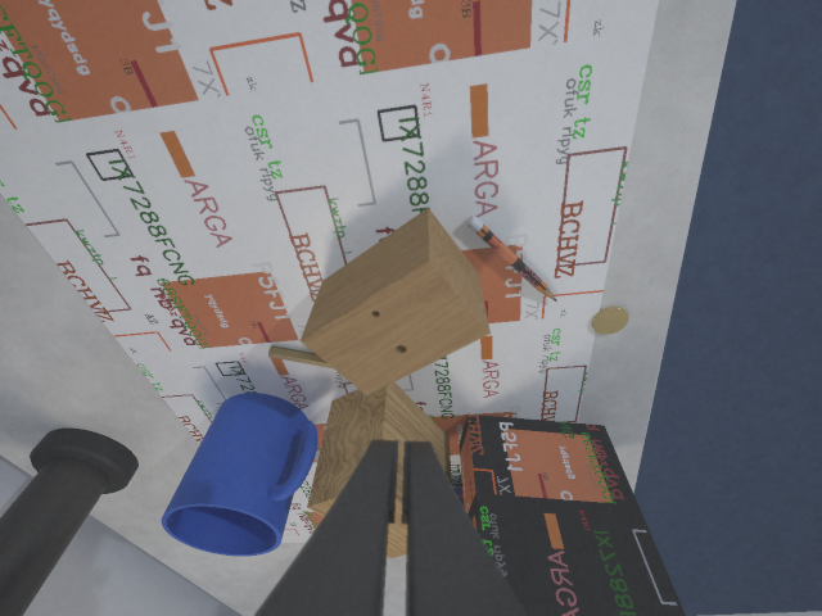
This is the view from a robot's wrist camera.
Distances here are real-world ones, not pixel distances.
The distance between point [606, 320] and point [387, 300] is 171 mm.
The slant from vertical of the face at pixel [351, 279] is 0°.
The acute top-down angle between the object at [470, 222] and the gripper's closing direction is 40°.
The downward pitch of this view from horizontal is 53°.
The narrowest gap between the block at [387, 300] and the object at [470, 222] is 13 mm.
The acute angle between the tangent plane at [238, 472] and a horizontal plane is 90°.
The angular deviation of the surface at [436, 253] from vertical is 0°.
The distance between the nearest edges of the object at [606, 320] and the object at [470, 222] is 34 mm.
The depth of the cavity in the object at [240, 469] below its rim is 91 mm.
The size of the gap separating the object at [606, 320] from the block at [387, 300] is 92 mm.
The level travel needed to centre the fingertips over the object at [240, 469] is 242 mm.
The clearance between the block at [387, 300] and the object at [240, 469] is 86 mm.
